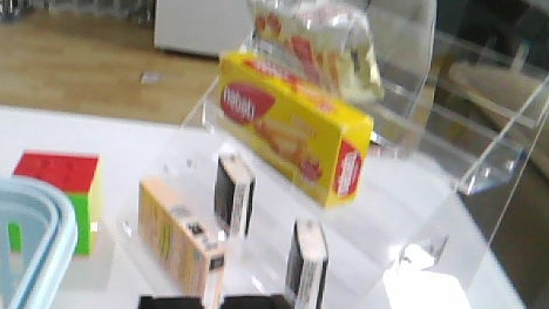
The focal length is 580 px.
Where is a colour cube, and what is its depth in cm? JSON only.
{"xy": [73, 173], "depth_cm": 64.3}
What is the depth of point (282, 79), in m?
0.56
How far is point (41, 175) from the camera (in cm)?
63.5
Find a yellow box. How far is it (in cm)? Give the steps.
Position in the image: (311, 134)
Endpoints: (268, 161), (312, 83)
Size in pixels = √((312 - 268)² + (161 - 83)²) = 90 px
Actual size ≈ 8.6 cm
Distance = focal length · actual size / size in pixels = 580 · 8.6 / 90 = 55.4 cm
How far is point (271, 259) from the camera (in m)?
0.57
